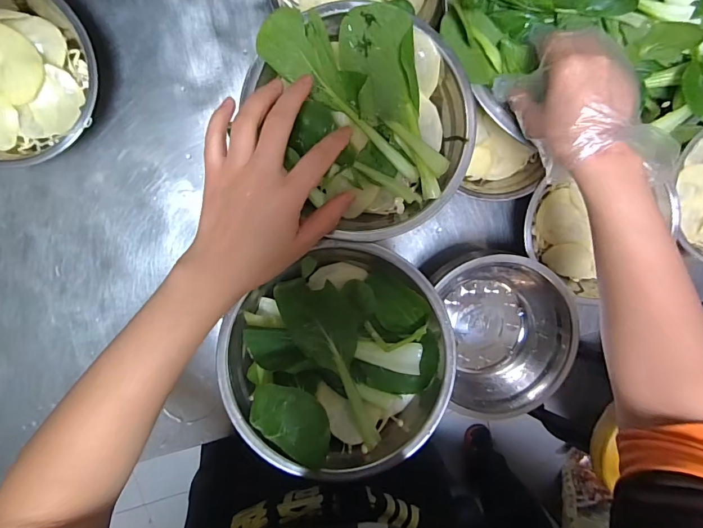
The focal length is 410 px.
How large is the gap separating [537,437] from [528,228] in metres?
1.296

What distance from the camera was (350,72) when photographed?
340mm

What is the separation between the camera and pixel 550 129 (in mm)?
344

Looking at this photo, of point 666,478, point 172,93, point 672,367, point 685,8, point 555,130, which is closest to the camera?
point 666,478

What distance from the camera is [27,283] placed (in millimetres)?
501

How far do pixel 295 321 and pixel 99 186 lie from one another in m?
0.335

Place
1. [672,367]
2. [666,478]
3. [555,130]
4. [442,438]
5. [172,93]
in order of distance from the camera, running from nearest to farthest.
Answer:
[666,478] < [672,367] < [555,130] < [172,93] < [442,438]

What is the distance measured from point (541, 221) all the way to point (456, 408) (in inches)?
10.02

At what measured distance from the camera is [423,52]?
0.357 m

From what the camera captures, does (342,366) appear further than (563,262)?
No

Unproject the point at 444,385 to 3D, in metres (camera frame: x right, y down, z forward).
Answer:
(0.077, 0.101, 0.342)

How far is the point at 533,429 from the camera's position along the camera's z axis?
1.516 m

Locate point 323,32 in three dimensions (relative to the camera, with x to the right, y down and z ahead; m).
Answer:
(-0.023, -0.190, 0.337)

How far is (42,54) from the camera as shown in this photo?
44.0 cm

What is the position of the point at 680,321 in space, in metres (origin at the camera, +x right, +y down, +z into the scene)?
(0.239, 0.042, 0.299)

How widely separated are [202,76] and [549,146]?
0.396 meters

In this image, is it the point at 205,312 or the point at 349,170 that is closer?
the point at 205,312

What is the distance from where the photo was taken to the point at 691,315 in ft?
0.985

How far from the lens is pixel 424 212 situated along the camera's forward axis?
355 millimetres

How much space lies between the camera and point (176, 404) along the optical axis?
0.545 m

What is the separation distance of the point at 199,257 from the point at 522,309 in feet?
1.350

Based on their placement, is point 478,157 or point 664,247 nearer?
point 664,247

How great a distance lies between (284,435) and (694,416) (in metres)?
0.300
